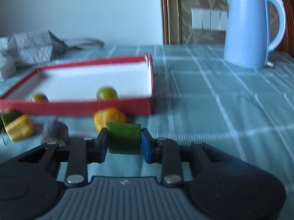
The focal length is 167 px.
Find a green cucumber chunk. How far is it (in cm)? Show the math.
Pixel: (124, 138)
Edge pixels: (123, 154), (124, 122)
Size in pixels = √((124 − 123)² + (154 − 122)²) = 32 px
True size ≈ 2.5 cm
Depth = focal length × true size / size in pixels = 167 × 2.5 / 32 = 13.0 cm
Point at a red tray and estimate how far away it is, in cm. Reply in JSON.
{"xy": [76, 108], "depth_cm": 24.3}
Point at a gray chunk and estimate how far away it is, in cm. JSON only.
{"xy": [55, 132], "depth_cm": 18.5}
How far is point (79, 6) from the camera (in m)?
0.727
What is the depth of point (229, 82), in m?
0.310
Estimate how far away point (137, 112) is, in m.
0.237
